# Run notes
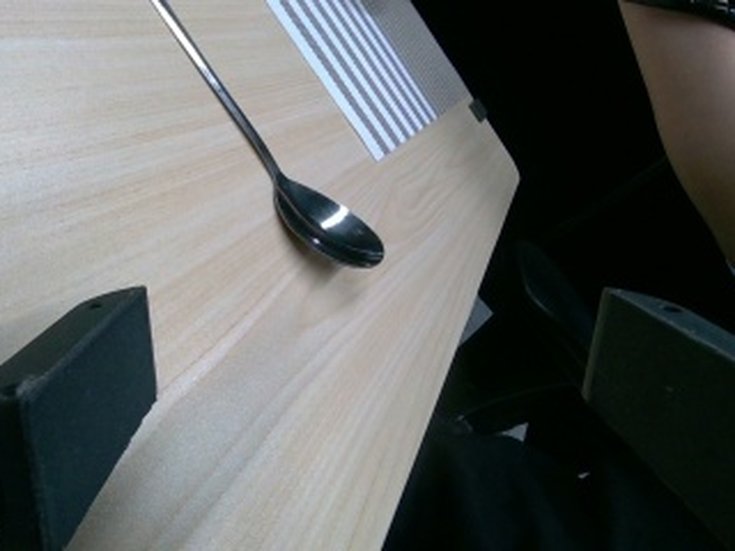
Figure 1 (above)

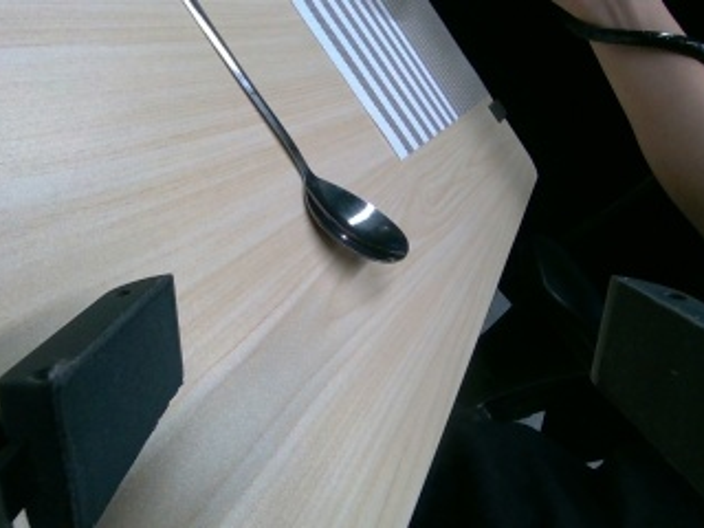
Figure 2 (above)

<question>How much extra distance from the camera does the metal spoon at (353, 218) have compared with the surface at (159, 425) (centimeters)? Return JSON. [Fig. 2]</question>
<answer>{"estimate_cm": 8.2}</answer>
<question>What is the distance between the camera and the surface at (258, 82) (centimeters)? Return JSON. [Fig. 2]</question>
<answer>{"estimate_cm": 20.8}</answer>
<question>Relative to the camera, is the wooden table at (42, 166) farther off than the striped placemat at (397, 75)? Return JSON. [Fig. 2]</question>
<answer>{"estimate": false}</answer>
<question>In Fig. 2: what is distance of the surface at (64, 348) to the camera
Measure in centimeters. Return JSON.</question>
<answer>{"estimate_cm": 6.1}</answer>
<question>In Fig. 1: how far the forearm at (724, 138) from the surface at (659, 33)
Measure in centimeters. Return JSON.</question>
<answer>{"estimate_cm": 8.9}</answer>
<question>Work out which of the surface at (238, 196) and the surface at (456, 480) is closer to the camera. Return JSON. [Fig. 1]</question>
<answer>{"estimate": "surface at (238, 196)"}</answer>
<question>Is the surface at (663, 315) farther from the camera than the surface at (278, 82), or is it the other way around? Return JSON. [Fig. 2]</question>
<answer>{"estimate": "surface at (278, 82)"}</answer>
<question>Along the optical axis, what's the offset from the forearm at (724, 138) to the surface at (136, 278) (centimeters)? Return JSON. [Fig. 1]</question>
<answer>{"estimate_cm": -24.4}</answer>
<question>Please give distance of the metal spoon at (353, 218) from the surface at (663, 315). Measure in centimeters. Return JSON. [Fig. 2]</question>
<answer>{"estimate_cm": 13.0}</answer>
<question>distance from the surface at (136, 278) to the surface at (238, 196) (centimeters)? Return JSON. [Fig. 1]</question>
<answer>{"estimate_cm": 5.8}</answer>
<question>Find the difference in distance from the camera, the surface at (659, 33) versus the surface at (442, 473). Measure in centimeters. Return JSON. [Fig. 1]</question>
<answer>{"estimate_cm": 7.9}</answer>
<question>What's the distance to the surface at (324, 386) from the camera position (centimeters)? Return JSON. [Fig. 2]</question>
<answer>{"estimate_cm": 15.9}</answer>
